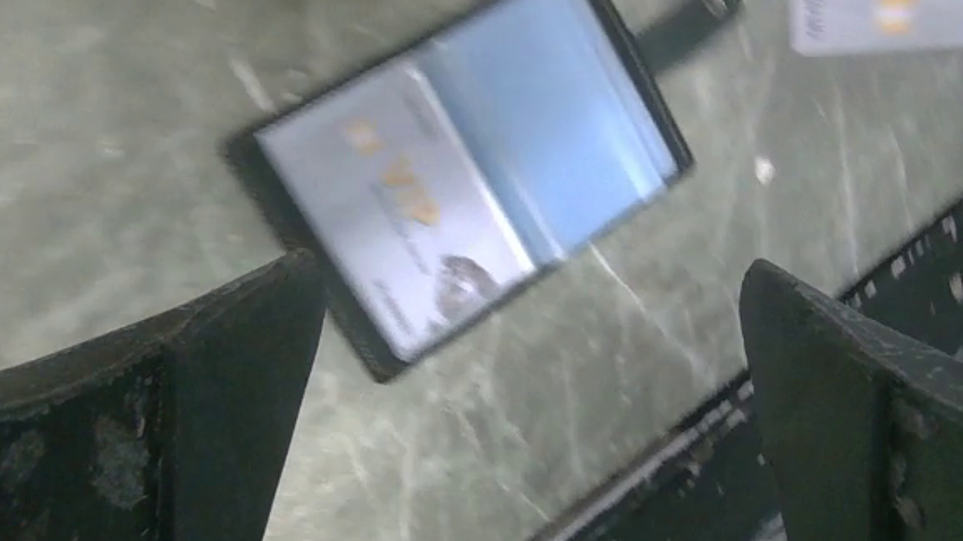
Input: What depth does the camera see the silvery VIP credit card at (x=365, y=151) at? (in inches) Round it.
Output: 10 inches
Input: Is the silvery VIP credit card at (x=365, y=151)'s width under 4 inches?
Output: yes
